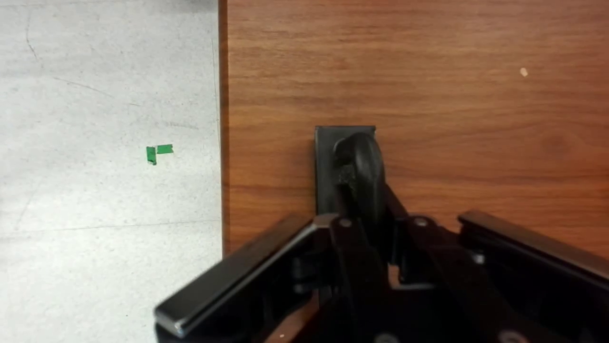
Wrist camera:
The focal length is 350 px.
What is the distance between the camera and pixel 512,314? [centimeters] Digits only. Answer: 7.6
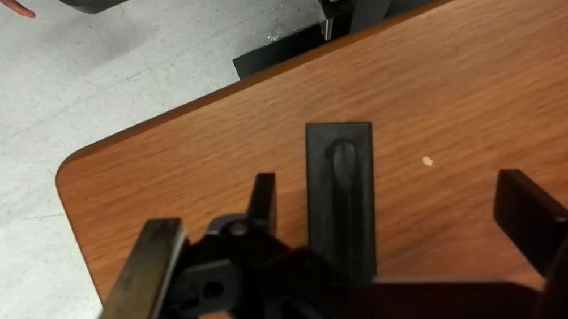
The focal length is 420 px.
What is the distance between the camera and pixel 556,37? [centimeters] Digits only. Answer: 20.2
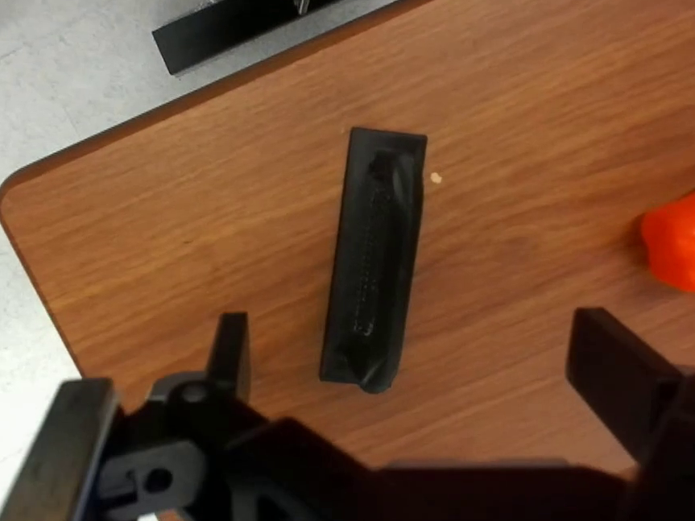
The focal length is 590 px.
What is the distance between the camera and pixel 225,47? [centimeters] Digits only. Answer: 90.5
